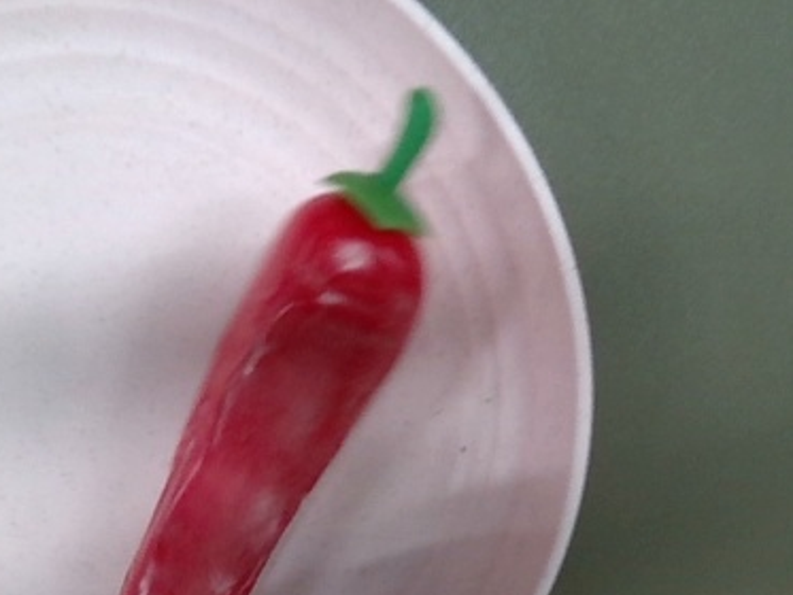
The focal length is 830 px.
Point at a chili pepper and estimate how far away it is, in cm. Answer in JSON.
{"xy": [324, 321], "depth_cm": 15.6}
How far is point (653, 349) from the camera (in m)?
0.187
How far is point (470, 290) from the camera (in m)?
0.169
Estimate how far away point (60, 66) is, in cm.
15.7
